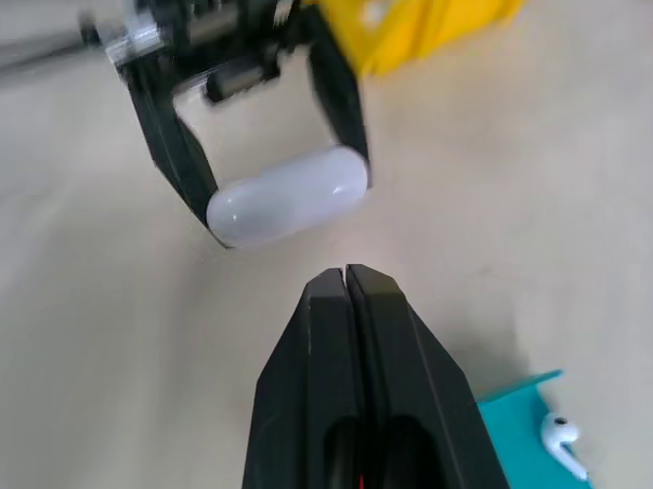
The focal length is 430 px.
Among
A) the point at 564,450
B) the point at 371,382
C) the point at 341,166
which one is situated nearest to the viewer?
the point at 371,382

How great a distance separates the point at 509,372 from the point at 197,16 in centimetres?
21.7

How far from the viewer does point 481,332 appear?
0.233 meters

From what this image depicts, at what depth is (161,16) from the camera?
0.485ft

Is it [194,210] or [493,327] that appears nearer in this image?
[194,210]

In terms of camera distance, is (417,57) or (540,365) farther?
(417,57)

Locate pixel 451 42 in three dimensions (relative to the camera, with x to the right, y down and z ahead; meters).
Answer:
(0.096, -0.155, 0.328)

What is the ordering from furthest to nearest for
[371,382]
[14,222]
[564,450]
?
[14,222] > [564,450] > [371,382]

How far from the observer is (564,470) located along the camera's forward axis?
18.8 cm

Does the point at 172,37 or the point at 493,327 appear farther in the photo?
the point at 493,327

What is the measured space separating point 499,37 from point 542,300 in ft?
0.699

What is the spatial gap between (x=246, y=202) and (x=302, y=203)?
1.7 centimetres

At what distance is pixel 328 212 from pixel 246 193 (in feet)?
0.085

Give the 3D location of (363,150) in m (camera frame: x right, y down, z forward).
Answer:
(0.014, -0.036, 0.164)

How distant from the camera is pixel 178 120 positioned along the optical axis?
5.98 inches

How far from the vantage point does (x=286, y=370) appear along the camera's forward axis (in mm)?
67

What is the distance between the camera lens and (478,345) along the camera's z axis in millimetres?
230

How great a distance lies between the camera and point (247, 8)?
15.5 centimetres

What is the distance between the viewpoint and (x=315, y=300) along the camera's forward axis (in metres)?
0.078

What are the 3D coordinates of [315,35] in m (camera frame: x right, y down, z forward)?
(-0.004, -0.084, 0.170)

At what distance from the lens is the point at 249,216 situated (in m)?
0.126

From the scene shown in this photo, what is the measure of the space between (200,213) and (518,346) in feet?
0.597
